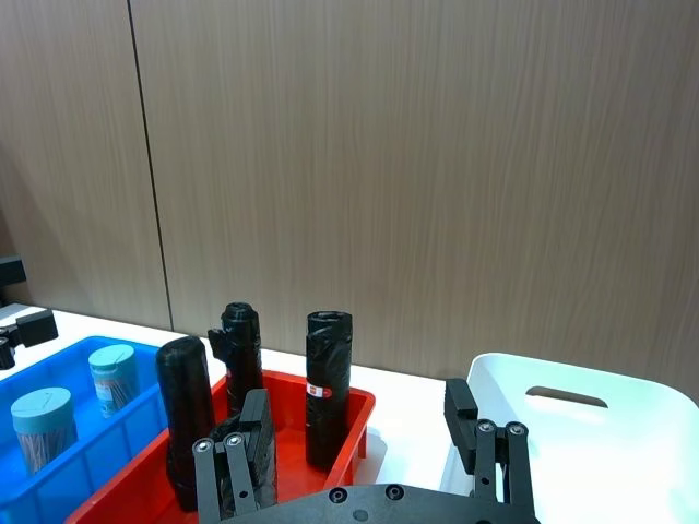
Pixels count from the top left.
Input: Is point (232, 372) more in the foreground than point (310, 191)?
Output: Yes
Input: What's the distance from my viewpoint to point (82, 396)? Report lengths in metres. Round it.
Output: 0.56 metres
Input: Quick one: depth of point (664, 290)? Report lengths in metres. Round it.
Output: 0.49 metres
Input: Give me the range from the camera to point (120, 318). Report lengths in metres. Round it.
Output: 0.78 metres
Input: Camera-to-point (424, 288) range? Report lengths in metres. Round it.
Output: 0.59 metres
Input: Estimate, in the real 3D scene, the distance from point (82, 396) to point (310, 191). Report lengths in metres. Round it.
Output: 0.40 metres
Input: If I drew a straight line from point (120, 318) to point (664, 290), how long would it be? Report lengths in metres. Round it.
Output: 0.83 metres
